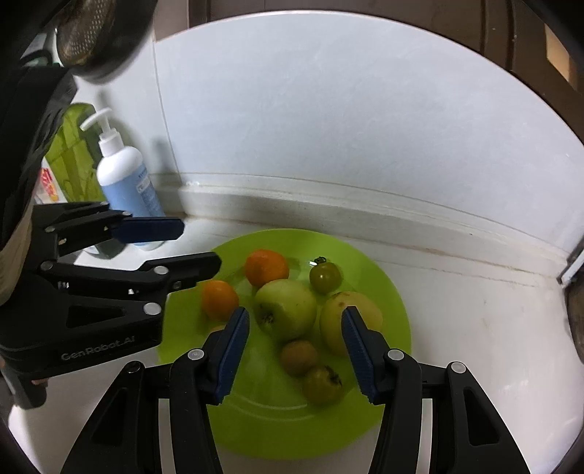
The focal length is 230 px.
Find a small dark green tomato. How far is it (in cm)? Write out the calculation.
Location: (324, 278)
Edge pixels: (310, 269), (340, 285)
Size in the image = √((340 - 310)² + (285 - 269)²) = 34 px
Physical size ≈ 3.2 cm
Distance from the camera = focal length · physical size / size in the image = 230 · 3.2 / 34 = 21.6 cm
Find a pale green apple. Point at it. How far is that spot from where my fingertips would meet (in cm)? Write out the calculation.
Where the fingertips would meet: pixel (296, 312), depth ≈ 12.9 cm
Pale green apple: pixel (287, 308), depth ≈ 15.6 cm
Ahead = object depth - fingertip depth = 15.6 - 12.9 = 2.7 cm
Right of the fingertips ≈ -0.7 cm
Down from the fingertips ≈ 0.4 cm
Distance = √(ahead² + right² + down²) = √(2.7² + (-0.7)² + 0.4²) = 2.8 cm
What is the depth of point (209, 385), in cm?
6.4
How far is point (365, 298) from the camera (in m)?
0.161
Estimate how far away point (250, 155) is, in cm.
23.1
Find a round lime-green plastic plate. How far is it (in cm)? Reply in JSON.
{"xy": [277, 434], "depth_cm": 12.1}
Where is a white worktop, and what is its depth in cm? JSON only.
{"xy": [474, 328], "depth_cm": 18.2}
